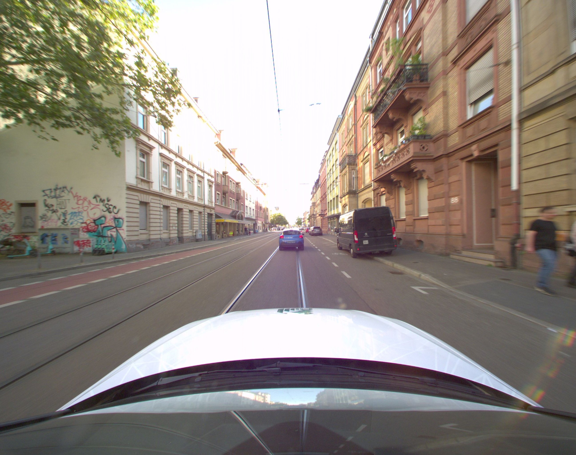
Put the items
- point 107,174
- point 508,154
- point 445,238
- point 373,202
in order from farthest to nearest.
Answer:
point 373,202
point 107,174
point 445,238
point 508,154

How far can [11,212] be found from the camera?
14.0 metres

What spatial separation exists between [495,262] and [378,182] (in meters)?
8.70

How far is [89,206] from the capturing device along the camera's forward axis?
551 inches

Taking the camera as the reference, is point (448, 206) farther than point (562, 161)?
Yes

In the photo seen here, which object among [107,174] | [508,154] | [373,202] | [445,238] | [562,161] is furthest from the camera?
[373,202]

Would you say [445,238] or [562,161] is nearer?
[562,161]

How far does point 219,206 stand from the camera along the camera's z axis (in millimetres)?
32037

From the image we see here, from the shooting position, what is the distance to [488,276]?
5909 millimetres

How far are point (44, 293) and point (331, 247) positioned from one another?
1457 cm

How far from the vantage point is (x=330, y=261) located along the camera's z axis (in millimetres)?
9808

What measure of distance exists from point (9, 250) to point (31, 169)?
5.23 meters

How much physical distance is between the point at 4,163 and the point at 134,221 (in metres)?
8.77

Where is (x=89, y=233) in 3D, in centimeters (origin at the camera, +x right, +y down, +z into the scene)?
(-1316, 49, 1398)

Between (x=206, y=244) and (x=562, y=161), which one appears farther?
(x=206, y=244)

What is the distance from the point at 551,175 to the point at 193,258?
45.0 ft

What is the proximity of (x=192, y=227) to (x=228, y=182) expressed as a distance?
47.9 feet

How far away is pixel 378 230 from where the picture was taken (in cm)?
1047

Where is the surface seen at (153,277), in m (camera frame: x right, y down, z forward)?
(-4.43, 1.62, 6.88)

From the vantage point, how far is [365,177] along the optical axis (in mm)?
21404

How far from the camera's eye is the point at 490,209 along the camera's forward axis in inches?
345

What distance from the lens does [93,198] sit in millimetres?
14111

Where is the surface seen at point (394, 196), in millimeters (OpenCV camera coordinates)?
(6831, -1967, 14411)
